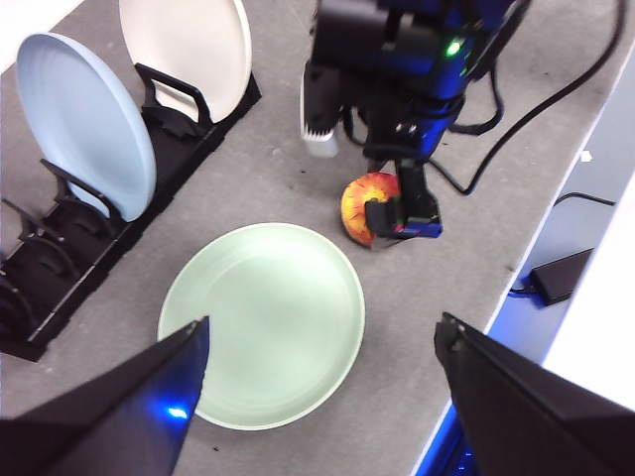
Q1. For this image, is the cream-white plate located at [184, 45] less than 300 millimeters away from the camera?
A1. no

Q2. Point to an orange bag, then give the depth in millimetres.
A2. I can't spot any orange bag.

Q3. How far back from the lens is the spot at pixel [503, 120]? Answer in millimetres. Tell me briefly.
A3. Around 517 millimeters.

